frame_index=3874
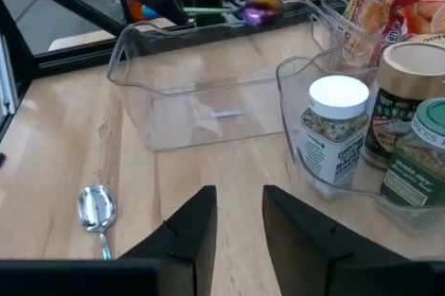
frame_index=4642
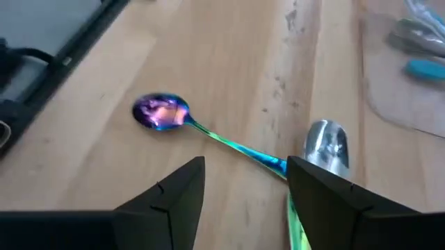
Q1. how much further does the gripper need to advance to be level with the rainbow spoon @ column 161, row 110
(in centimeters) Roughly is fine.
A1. 4 centimetres from the fingertips.

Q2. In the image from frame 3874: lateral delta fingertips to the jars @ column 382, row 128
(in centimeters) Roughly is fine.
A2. Best guess: 15 centimetres to the right.

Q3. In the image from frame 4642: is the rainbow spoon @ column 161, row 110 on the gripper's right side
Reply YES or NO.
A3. NO

